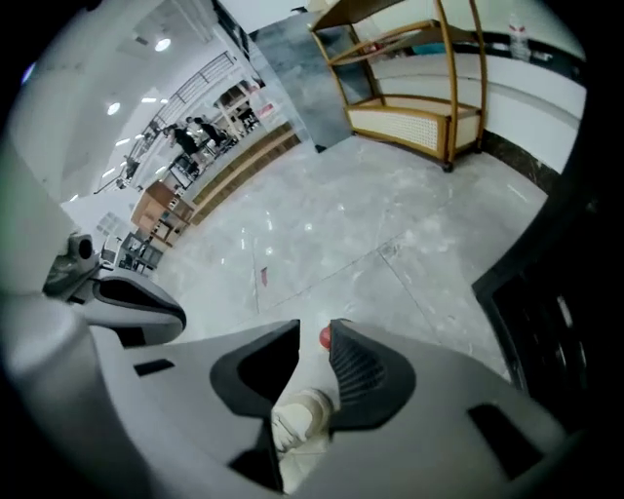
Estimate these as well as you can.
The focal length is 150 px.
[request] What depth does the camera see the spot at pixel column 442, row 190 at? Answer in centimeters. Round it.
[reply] Around 37cm
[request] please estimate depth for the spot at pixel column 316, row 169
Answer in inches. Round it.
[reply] Around 30in
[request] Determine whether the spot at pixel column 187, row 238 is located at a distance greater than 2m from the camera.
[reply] No
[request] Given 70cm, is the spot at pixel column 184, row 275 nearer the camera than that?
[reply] No
